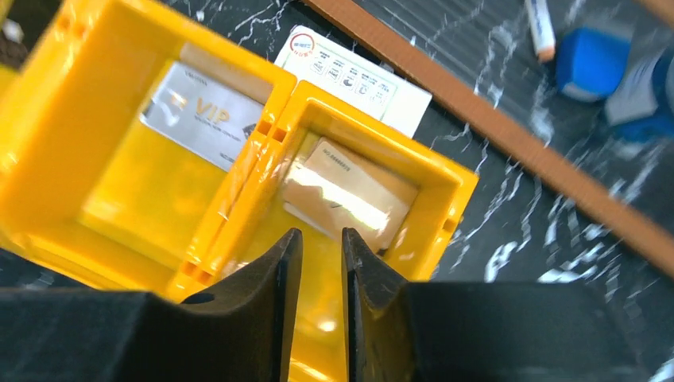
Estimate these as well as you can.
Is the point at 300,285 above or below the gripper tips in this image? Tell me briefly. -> In the image, the point at 300,285 is below the gripper tips.
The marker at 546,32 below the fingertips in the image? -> No.
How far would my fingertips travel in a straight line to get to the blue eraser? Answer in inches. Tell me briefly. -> The Euclidean distance from the gripper fingertips to the blue eraser is 10.0 inches.
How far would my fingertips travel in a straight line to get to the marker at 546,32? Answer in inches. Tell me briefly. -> The Euclidean distance from the gripper fingertips to the marker at 546,32 is 9.6 inches.
